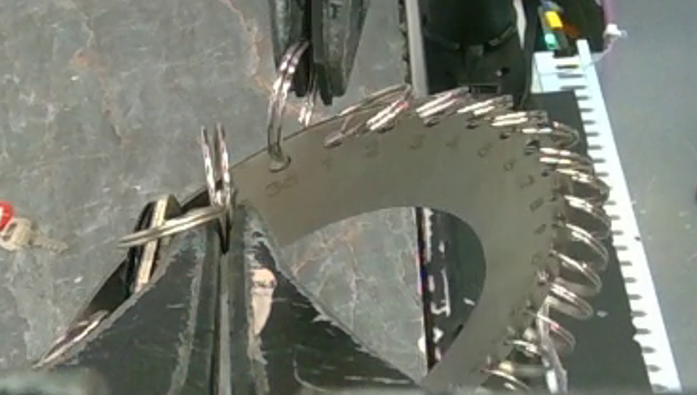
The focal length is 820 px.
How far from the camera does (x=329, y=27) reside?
148mm

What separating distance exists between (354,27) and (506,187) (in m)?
0.04

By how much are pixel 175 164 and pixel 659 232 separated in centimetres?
32.0

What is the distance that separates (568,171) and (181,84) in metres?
0.51

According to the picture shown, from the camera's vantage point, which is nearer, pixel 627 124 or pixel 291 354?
pixel 291 354

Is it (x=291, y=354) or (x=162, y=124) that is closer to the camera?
(x=291, y=354)

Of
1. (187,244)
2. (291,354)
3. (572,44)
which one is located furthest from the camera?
(572,44)

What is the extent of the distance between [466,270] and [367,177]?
0.37 metres

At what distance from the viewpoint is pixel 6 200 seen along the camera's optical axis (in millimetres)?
578

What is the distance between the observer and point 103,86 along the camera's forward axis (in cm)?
63.6

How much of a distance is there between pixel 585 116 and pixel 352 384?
537mm

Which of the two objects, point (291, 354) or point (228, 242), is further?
point (228, 242)

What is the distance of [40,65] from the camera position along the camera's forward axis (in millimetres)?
655

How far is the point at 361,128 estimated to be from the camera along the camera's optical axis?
15.8 centimetres

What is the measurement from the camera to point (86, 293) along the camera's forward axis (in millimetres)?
531

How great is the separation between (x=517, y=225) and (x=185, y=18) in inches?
21.99

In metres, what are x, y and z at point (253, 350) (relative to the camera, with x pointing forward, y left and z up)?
(0.086, 0.010, -0.016)

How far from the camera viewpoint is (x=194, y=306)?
9.7 centimetres

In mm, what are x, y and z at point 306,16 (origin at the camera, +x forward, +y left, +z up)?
(151, 8, 34)

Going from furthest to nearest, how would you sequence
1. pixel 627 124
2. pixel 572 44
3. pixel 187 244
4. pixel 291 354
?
pixel 572 44 → pixel 627 124 → pixel 187 244 → pixel 291 354

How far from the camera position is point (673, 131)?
57.3 cm

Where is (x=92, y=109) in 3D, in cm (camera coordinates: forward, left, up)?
(62.3, 20.2, 6.9)

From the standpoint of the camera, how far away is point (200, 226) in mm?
132
